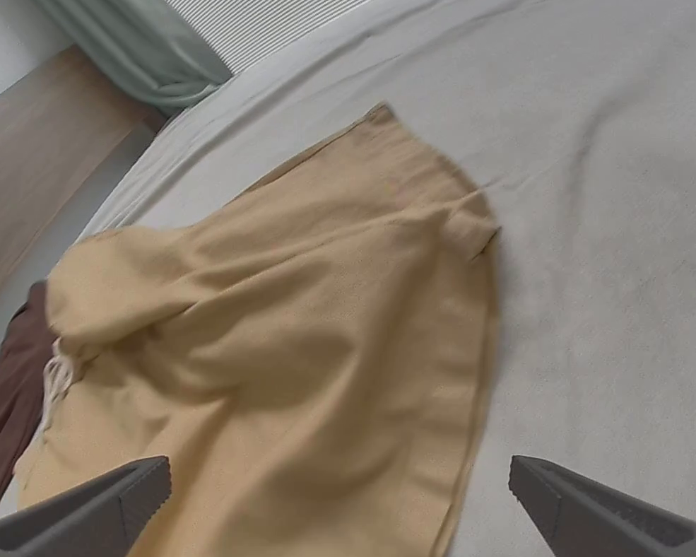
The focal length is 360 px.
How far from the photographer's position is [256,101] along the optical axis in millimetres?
577

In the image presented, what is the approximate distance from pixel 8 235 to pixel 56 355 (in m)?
0.740

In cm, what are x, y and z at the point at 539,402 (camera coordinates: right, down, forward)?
(7.0, 4.5, 12.1)

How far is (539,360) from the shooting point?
13.0cm

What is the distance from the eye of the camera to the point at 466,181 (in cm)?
19.6

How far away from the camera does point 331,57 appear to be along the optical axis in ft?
1.831

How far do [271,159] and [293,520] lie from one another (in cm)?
36.2

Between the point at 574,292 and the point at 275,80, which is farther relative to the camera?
the point at 275,80

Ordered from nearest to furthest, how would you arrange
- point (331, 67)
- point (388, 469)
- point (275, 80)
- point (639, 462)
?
point (639, 462)
point (388, 469)
point (331, 67)
point (275, 80)

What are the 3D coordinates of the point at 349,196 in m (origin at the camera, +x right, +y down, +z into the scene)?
(0.001, -0.053, 0.233)

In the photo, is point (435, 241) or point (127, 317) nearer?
point (435, 241)

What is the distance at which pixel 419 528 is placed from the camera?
0.380 feet

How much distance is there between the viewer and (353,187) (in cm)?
24.1

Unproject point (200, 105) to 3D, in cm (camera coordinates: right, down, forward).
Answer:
(-48.9, -57.4, 109.4)

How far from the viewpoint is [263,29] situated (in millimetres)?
1064

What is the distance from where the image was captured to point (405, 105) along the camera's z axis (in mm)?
312

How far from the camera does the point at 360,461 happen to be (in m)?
0.135

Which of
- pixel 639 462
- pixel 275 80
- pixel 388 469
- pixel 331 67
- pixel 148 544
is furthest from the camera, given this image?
pixel 275 80

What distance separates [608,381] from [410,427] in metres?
0.076

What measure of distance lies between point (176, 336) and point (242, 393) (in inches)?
2.47

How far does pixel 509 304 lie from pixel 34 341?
582 mm

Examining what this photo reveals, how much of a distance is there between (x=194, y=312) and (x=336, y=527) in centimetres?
13.2

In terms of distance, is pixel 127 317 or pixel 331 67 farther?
pixel 331 67
